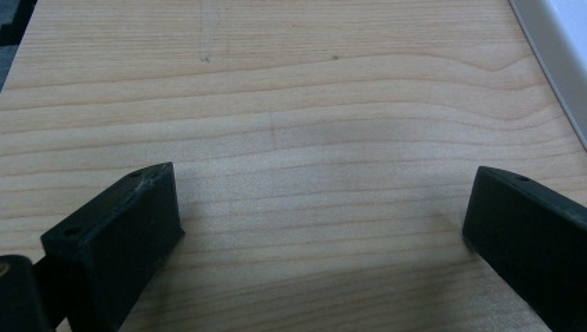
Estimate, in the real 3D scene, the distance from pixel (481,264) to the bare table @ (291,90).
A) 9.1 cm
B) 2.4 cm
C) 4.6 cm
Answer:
A)
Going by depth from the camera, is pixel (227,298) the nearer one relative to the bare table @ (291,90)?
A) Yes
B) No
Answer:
A)
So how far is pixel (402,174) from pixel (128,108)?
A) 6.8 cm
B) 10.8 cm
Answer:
B)
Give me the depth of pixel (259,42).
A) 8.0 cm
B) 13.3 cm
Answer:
B)
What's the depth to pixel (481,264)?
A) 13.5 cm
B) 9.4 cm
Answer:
B)
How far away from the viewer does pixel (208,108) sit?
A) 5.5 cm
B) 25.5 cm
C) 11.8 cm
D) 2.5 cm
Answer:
C)
